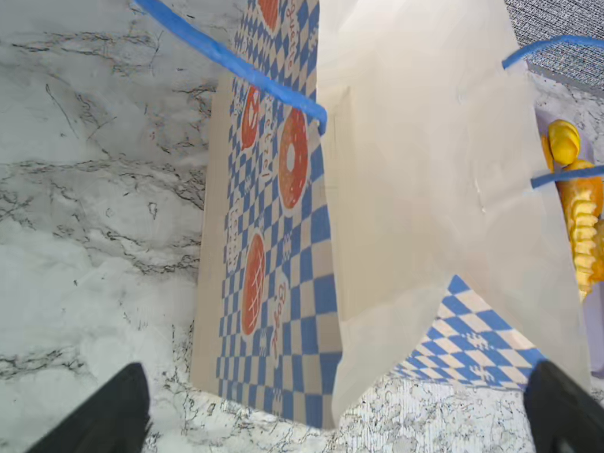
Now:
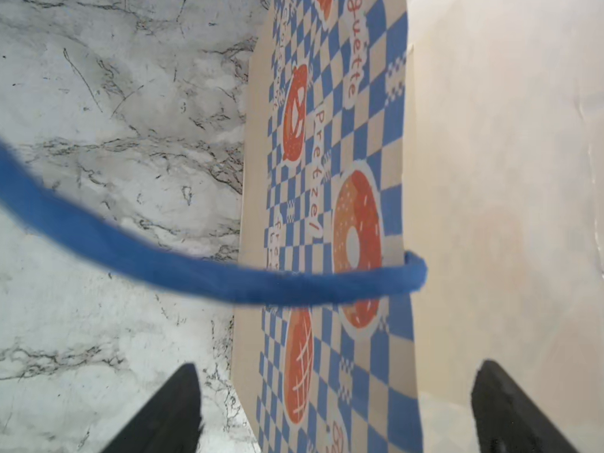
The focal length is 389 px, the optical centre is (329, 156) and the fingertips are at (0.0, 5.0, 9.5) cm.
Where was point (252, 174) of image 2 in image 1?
[214, 186]
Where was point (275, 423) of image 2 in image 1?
[233, 356]
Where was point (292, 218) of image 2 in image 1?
[249, 188]
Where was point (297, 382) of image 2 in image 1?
[252, 302]
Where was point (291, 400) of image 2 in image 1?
[247, 320]
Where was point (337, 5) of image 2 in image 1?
[280, 18]
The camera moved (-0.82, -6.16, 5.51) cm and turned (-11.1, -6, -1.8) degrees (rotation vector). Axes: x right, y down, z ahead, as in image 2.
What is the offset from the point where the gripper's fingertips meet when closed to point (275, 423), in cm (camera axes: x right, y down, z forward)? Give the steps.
Same point in image 1: (233, 356)
Lens distortion: small
Corrected for the turn = (233, 356) rotated by (11.1, 6, 1.8) degrees = (276, 263)
Disparity in y = 263 − 423 = -160 px
Pixels from centre = 263 − 156 = 107 px
Depth = (focal length × move down − pixels from centre × move ahead) ÷ disparity = (389 × (-6.16) − 107 × 5.51) ÷ (-160) = (-2396.24 − 589.57) ÷ (-160) = -2985.81 ÷ (-160) = 18.7 cm
Right of the camera ≈ -2.6 cm
Down from the camera ≈ 12.1 cm
Offset = (right, down, depth) − fingertips = (-2.6, 12.1, 18.7) − (0.0, 5.0, 9.5) = (-2.6, 7.1, 9.2) cm
Is that point where the fingertips would close? no
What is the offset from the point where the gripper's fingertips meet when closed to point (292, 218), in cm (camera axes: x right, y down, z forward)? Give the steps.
Same point in image 1: (249, 188)
Lens distortion: small
Corrected for the turn = (249, 188) rotated by (11.1, 6, 1.8) degrees = (291, 111)
Disparity in y = 111 − 218 = -107 px
Pixels from centre = 111 − 156 = -45 px
Depth = (focal length × move down − pixels from centre × move ahead) ÷ disparity = (389 × (-6.16) − (-45) × 5.51) ÷ (-107) = (-2396.24 − (-247.95)) ÷ (-107) = -2148.29 ÷ (-107) = 20.1 cm
Right of the camera ≈ -1.9 cm
Down from the camera ≈ 3.0 cm
Offset = (right, down, depth) − fingertips = (-1.9, 3.0, 20.1) − (0.0, 5.0, 9.5) = (-1.9, -2.0, 10.6) cm
Is that point where the fingertips would close? no
